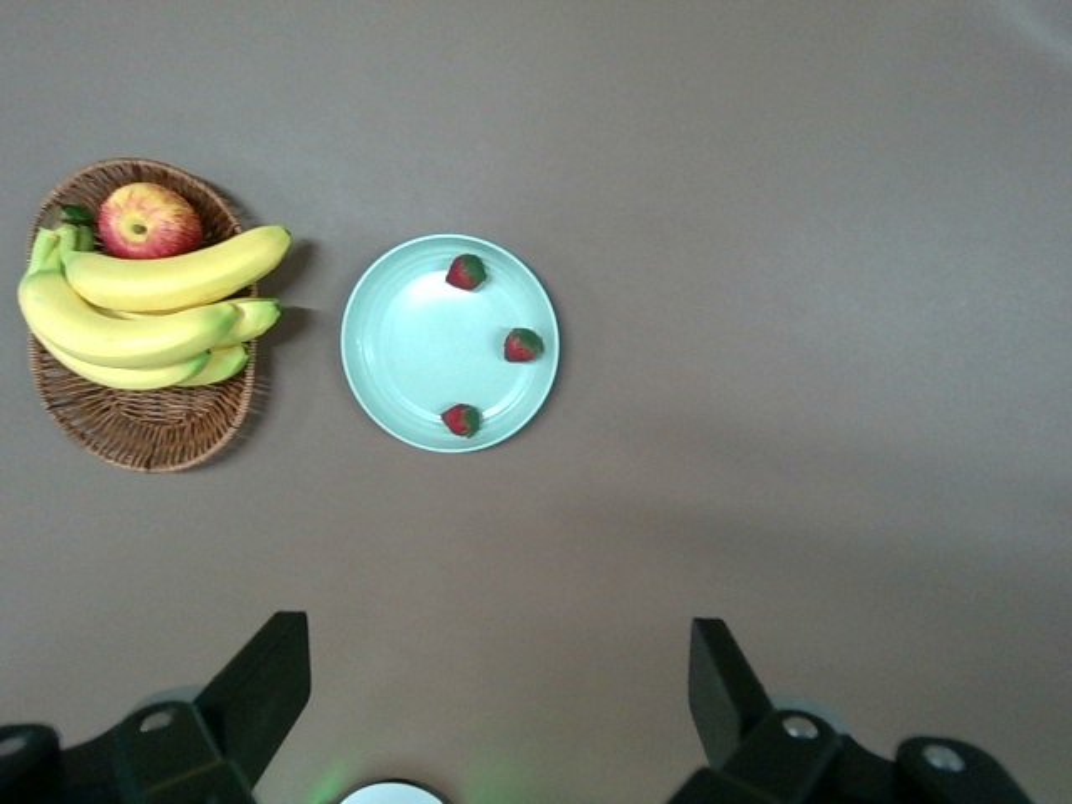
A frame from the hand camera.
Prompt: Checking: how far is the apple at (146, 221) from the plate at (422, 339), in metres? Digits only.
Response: 0.245

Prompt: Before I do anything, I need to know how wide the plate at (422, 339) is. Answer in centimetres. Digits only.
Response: 19.9

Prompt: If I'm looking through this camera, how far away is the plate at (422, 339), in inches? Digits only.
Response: 24.1

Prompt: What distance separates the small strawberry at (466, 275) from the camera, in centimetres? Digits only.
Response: 57.7

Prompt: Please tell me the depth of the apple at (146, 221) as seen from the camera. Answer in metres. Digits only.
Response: 0.528

